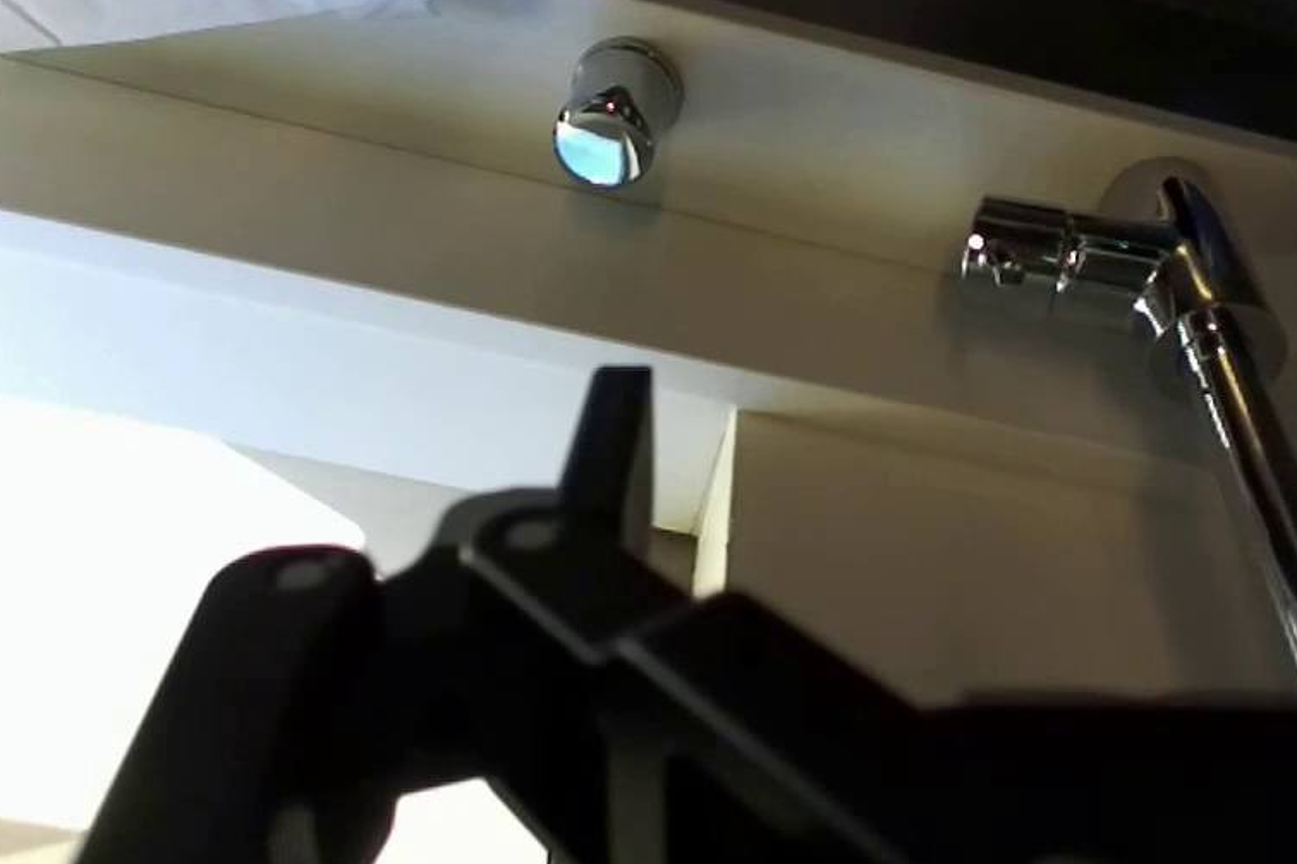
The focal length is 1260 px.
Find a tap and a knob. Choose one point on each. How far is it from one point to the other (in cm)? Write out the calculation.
Tap: pixel (1136, 273), depth ≈ 49.6 cm
Knob: pixel (626, 88), depth ≈ 50.4 cm
Offset across the image ≈ 21.5 cm
Depth offset = 50.4 − 49.6 = 0.8 cm
Total distance = √(offset across the image² + depth offset²) = √(21.5² + 0.8²) = 21.5 cm
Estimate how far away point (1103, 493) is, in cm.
52.6
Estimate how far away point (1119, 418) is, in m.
0.54
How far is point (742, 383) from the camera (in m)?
0.51
